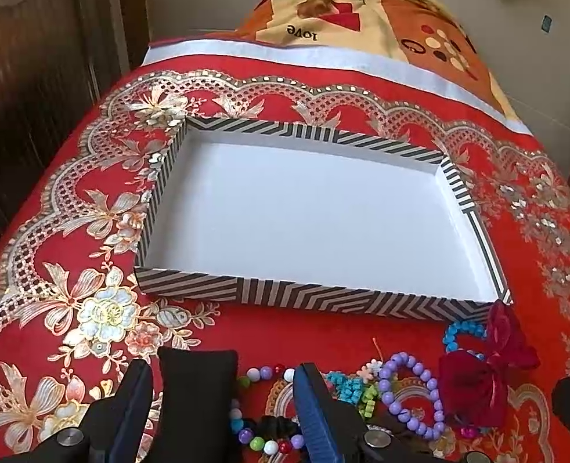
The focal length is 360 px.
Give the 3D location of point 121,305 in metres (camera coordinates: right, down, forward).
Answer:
(-0.129, 0.057, 0.258)

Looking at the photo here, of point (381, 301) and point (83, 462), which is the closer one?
point (83, 462)

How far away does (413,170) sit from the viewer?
0.442m

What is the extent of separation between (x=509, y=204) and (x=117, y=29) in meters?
0.831

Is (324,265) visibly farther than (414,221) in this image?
No

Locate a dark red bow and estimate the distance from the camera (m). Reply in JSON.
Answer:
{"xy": [482, 371], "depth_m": 0.236}

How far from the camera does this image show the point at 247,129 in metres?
0.406

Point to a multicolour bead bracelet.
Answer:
(257, 444)

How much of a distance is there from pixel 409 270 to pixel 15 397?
0.356 metres

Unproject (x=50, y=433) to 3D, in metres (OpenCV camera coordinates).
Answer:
(-0.158, 0.137, 0.178)

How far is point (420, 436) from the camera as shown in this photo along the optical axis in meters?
0.212

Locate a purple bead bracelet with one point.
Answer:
(411, 400)

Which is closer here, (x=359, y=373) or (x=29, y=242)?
(x=359, y=373)

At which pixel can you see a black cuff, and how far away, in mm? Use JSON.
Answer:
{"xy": [188, 429], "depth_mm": 180}

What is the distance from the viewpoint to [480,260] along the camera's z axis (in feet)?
1.107

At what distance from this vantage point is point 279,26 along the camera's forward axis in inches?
21.27

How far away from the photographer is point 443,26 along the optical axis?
0.650 metres

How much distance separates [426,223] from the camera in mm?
377

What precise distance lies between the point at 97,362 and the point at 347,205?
0.916 feet

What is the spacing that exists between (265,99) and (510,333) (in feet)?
1.336

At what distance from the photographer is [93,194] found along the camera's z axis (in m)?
0.341
